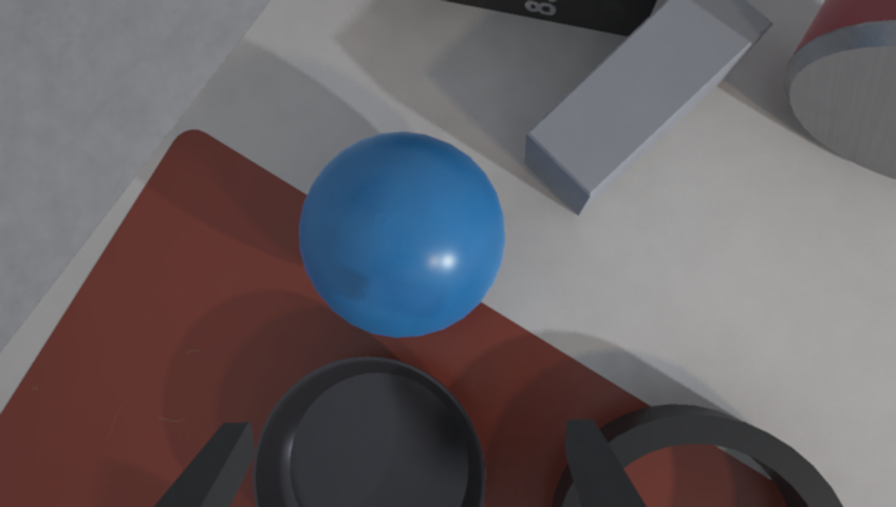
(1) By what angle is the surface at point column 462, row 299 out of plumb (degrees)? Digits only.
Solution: 25
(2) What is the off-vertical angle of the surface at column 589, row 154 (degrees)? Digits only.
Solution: 90
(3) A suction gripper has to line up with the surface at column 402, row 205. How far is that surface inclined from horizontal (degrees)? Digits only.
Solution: 10
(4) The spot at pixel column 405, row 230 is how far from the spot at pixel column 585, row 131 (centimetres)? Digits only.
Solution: 7
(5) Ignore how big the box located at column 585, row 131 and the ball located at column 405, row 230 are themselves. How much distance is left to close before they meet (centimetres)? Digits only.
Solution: 2
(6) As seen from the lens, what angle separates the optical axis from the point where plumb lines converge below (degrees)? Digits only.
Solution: 9
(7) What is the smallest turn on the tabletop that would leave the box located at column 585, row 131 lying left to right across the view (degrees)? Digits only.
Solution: 43
